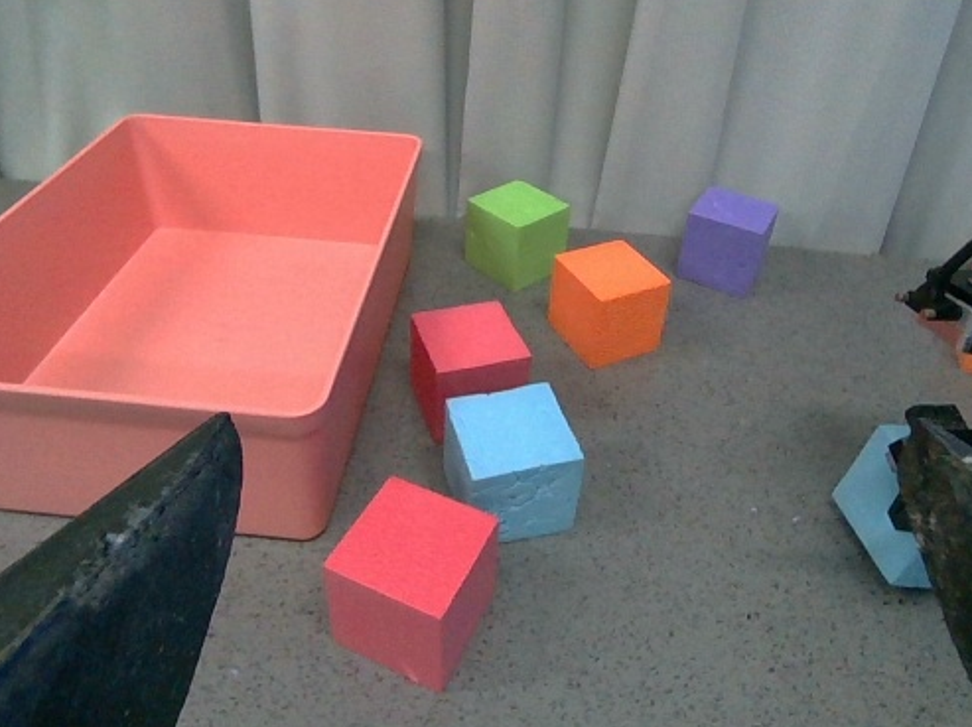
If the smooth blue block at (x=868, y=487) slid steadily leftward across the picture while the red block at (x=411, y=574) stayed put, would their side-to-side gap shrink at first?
Yes
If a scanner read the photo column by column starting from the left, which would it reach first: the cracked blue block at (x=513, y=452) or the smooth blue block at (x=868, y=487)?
The cracked blue block
